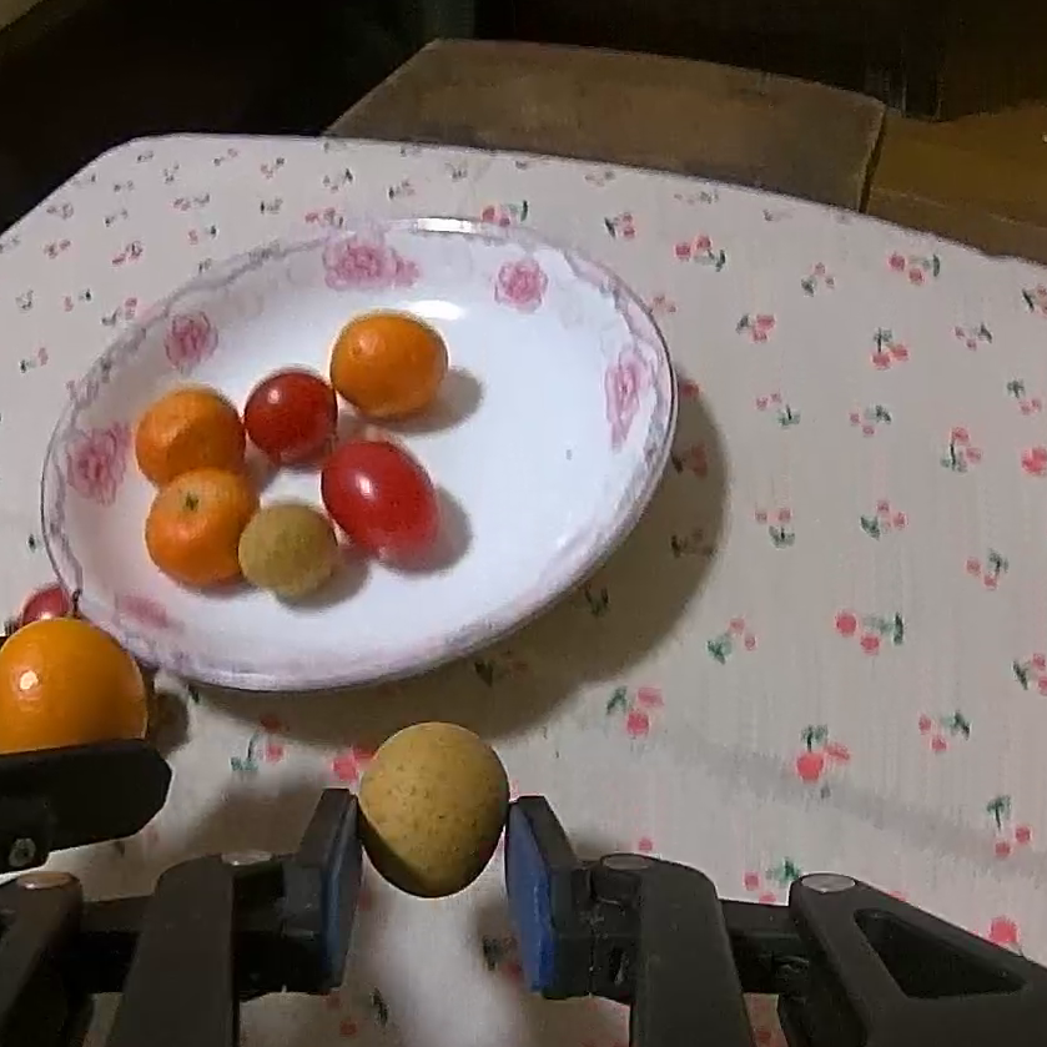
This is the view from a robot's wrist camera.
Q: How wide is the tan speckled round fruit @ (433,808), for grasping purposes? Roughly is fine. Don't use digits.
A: one inch
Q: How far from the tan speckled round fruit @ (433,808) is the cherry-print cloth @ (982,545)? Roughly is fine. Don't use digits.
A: seven inches
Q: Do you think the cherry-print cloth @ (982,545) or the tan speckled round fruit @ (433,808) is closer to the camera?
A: the tan speckled round fruit
